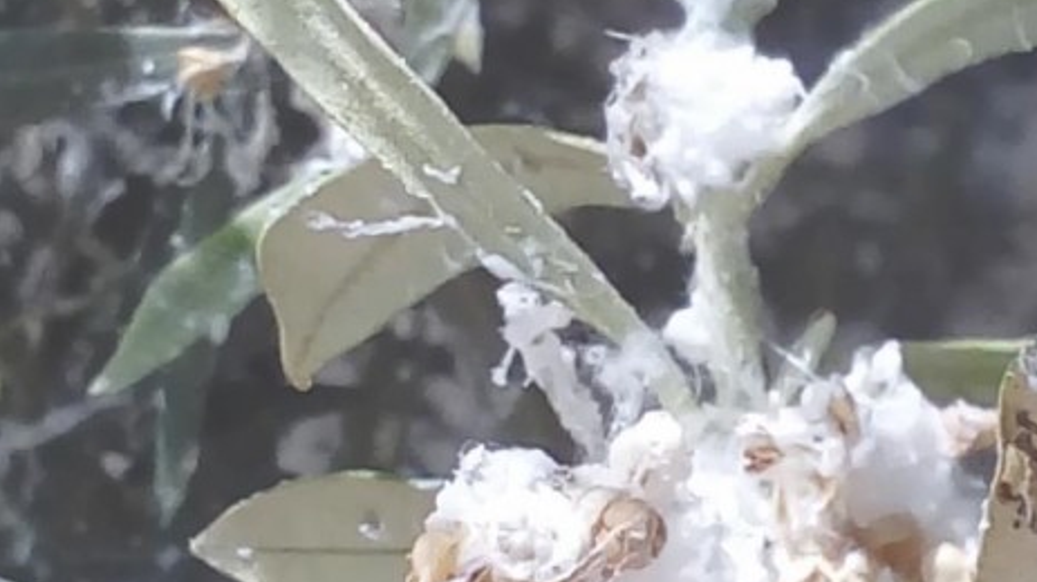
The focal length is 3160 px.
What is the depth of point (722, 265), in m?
0.177
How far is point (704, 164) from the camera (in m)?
0.177
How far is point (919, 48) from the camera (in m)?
0.179
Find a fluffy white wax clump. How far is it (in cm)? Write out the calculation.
Position in the image: (695, 115)
Opposite edges: (610, 160), (791, 66)
Span in the image = √((791 - 610)² + (160 - 66)²) = 204 px
True span ≈ 1.1 cm
Distance = focal length × true span / span in the image = 3160 × 1.1 / 204 = 17.0 cm
